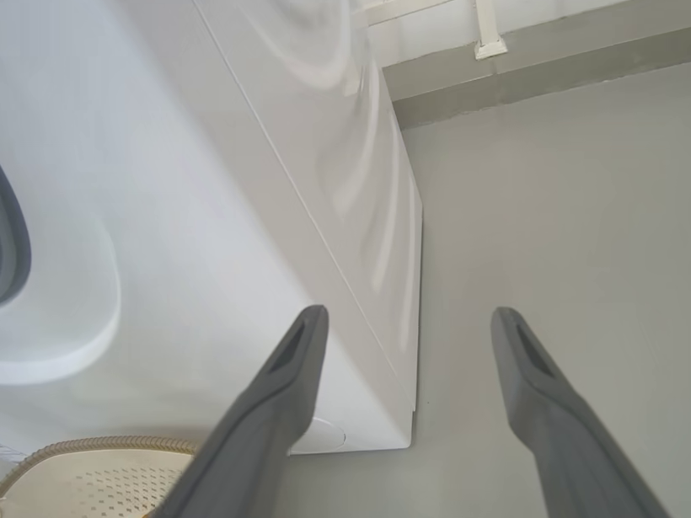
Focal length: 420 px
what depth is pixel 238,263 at Somewhere near 25.9 cm.
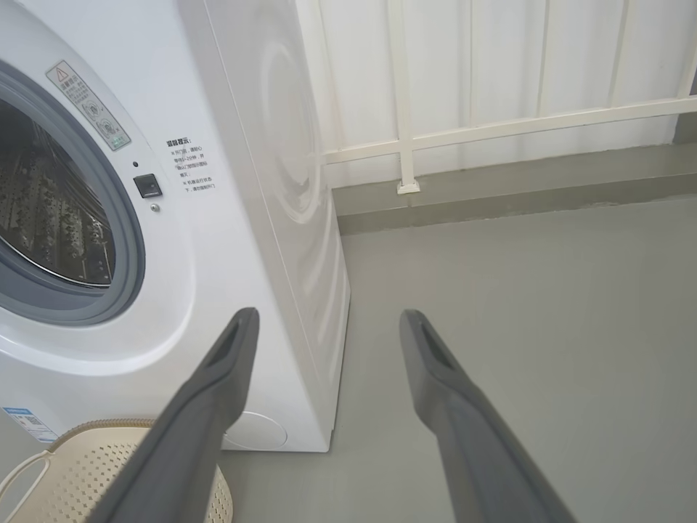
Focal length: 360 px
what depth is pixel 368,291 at Somewhere near 94.9 cm.
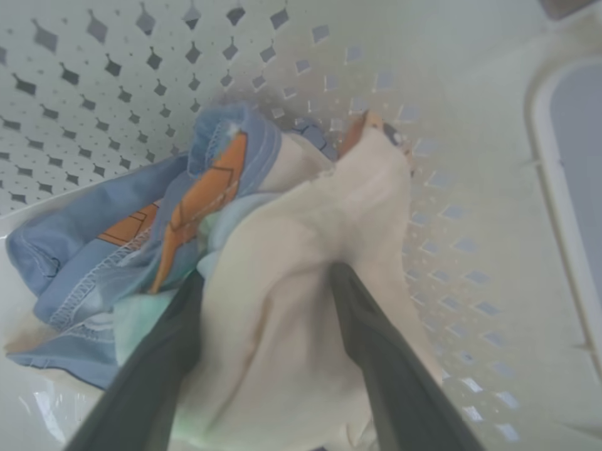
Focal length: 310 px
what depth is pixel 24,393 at Somewhere near 15.6 cm.
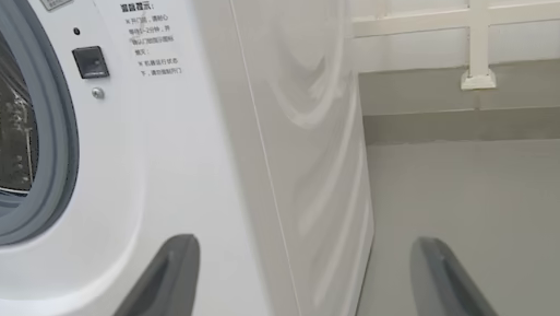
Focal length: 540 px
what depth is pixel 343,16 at Somewhere near 70.8 cm.
